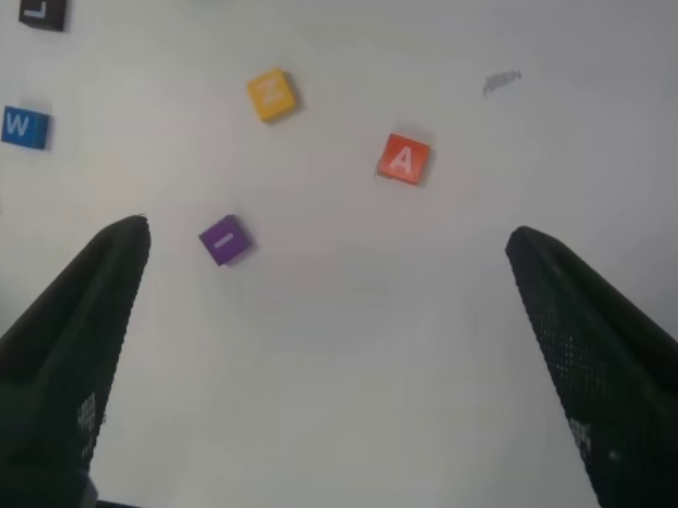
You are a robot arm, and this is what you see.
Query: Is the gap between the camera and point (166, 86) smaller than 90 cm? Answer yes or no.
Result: Yes
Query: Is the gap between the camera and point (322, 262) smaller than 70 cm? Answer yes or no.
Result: Yes
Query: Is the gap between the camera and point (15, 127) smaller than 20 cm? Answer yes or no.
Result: No
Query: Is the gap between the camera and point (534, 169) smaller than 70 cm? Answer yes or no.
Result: Yes
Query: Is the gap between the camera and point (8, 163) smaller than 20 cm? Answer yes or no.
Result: No
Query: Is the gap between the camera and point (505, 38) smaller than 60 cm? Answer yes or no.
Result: Yes
